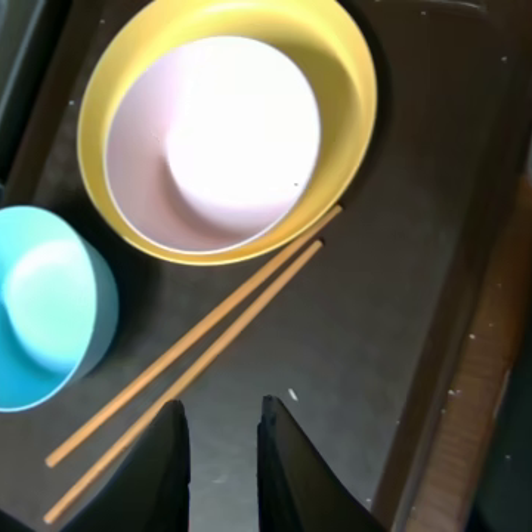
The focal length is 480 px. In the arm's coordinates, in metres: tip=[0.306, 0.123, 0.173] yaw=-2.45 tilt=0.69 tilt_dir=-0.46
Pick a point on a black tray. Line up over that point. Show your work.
Black tray: at (353, 339)
Where the gripper would land: (319, 387)
Error right in the image ≈ 0.020 m
Error up in the image ≈ 0.025 m
Image right, in the arm's axes = (cos(yaw), sin(yaw)) = (cos(-2.45), sin(-2.45)) = (-0.770, -0.638)
Image up, in the arm's axes = (-sin(yaw), cos(yaw)) = (0.638, -0.770)
Move = error right × image right + error up × image up = 0.020 × (-0.770, -0.638) + 0.025 × (0.638, -0.770) = (0.001, -0.032) m
Goal = tip + move = (0.306, 0.123) + (0.001, -0.032) = (0.307, 0.091) m
Distance to move = √(0.001² + (-0.032)²) = 0.032 m
Lined up to begin with (within 0.02 m)? 0.032 ≥ 0.02, so no
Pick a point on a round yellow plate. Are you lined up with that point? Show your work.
Round yellow plate: at (308, 27)
Where the gripper would land: (319, 387)
Error right in the image ≈ 0.003 m
Error up in the image ≈ 0.209 m
Image right, in the arm's axes = (cos(yaw), sin(yaw)) = (cos(-2.45), sin(-2.45)) = (-0.770, -0.638)
Image up, in the arm's axes = (-sin(yaw), cos(yaw)) = (0.638, -0.770)
Move = error right × image right + error up × image up = 0.003 × (-0.770, -0.638) + 0.209 × (0.638, -0.770) = (0.131, -0.163) m
Goal = tip + move = (0.306, 0.123) + (0.131, -0.163) = (0.437, -0.040) m
Distance to move = √(0.131² + (-0.163)²) = 0.209 m
Lined up (within 0.02 m)? 0.209 ≥ 0.02, so no
